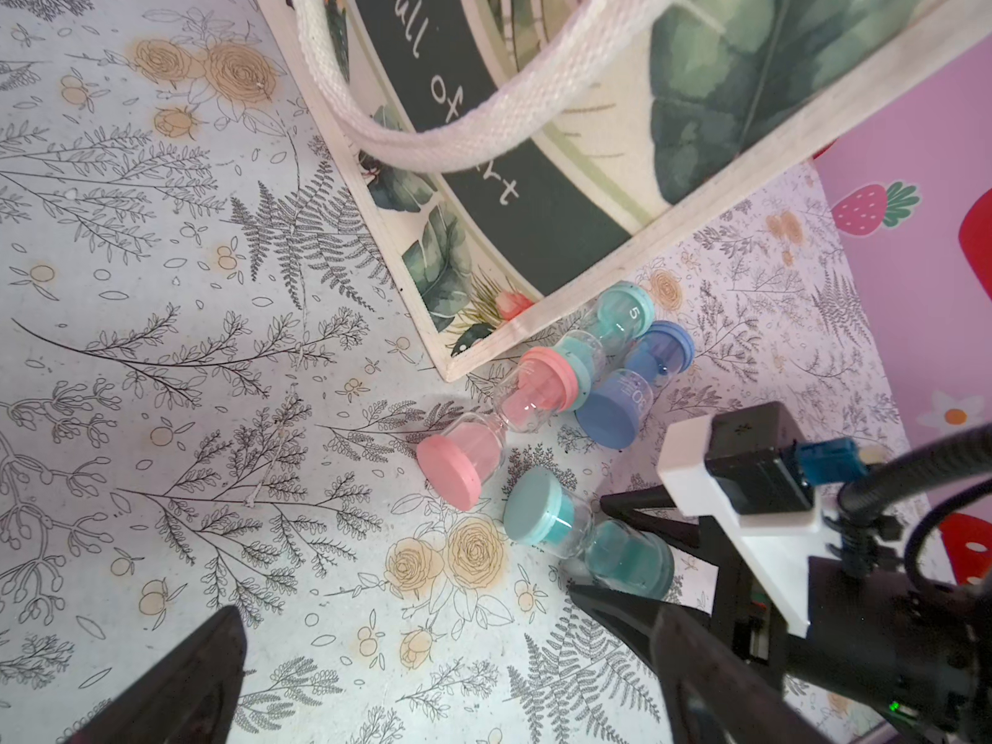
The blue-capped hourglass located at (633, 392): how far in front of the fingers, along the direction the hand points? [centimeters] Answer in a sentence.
The approach depth from the fingertips to the blue-capped hourglass located at (633, 392) is about 18.2 centimeters.
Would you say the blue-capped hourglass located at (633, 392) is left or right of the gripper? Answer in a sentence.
To bring the tool in line with the blue-capped hourglass located at (633, 392), nudge it right.
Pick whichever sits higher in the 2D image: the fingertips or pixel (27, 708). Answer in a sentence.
In the 2D image, the fingertips appear higher than pixel (27, 708).
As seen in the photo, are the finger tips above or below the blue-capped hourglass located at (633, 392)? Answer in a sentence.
The finger tips appear below the blue-capped hourglass located at (633, 392) in the photo.
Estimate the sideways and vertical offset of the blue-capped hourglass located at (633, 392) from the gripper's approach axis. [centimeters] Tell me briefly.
The gripper should go 11.9 centimeters right and 4.1 centimeters down.
